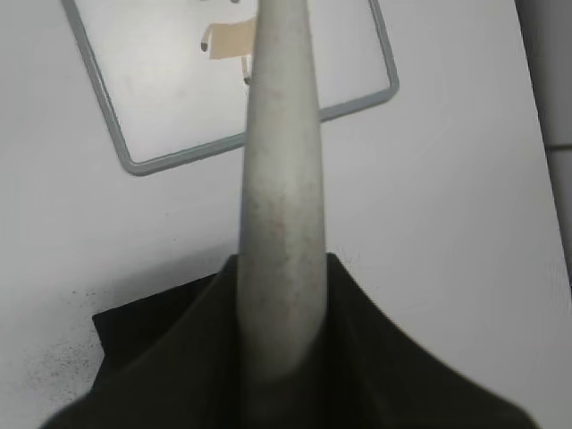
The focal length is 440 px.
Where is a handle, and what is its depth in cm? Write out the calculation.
Pixel: (279, 179)
Opposite edges: (242, 191), (323, 191)
Size in the image = 323 - 242 = 81 px
Real size ≈ 1.7 cm
Depth = focal length * real size / size in the image = 440 * 1.7 / 81 = 9.2 cm
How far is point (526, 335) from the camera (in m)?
0.397
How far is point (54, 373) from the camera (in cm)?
31.7
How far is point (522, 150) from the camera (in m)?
0.382
